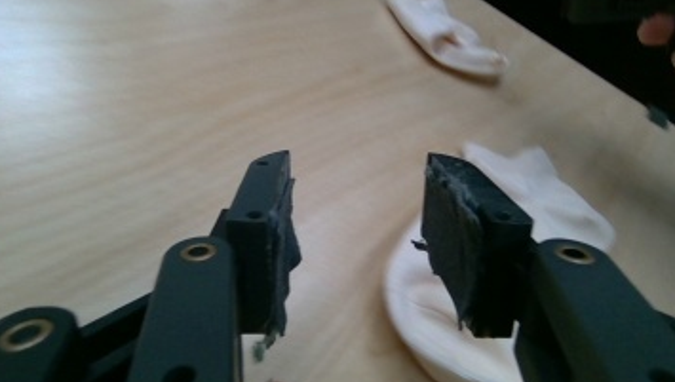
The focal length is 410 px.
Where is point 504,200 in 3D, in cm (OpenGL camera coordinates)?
(3.3, -0.2, -8.3)

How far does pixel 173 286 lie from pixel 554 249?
6.4 cm

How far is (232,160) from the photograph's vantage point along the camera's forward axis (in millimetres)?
180

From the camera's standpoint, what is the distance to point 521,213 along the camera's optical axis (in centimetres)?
7.8

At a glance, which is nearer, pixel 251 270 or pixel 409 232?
pixel 251 270

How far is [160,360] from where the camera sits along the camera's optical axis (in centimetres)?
5.2

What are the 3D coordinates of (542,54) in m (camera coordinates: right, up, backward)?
(0.228, 0.152, -0.464)

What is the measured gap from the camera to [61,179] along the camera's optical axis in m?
0.142

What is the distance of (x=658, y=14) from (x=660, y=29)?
22mm

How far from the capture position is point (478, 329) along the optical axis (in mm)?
83

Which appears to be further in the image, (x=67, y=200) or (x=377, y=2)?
(x=377, y=2)

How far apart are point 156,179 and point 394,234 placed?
0.103 meters

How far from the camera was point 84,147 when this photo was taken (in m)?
0.155

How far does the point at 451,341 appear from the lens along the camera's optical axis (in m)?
0.148

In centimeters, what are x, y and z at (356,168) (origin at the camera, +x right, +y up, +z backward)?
(0.9, 1.2, -20.8)

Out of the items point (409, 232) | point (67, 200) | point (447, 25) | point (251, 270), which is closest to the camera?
point (251, 270)

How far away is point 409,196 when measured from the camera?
0.209 metres

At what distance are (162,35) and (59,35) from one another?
50 mm

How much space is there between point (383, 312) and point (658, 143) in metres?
0.386

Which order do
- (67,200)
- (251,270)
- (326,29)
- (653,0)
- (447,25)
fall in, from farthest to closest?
(447,25) > (326,29) > (653,0) > (67,200) > (251,270)

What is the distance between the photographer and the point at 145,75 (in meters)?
0.196

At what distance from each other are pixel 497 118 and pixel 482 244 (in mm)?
255

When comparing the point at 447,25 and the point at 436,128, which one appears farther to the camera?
the point at 447,25
